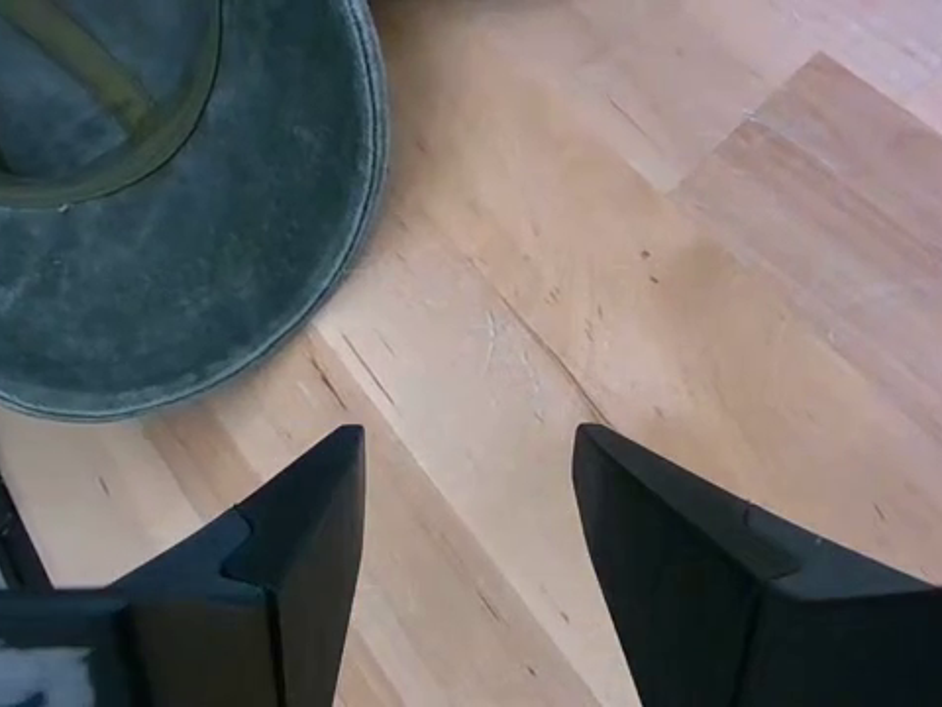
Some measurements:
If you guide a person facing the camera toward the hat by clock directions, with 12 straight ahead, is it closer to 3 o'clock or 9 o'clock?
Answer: 3 o'clock
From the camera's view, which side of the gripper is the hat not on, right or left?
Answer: right
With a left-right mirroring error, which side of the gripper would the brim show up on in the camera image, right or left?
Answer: right
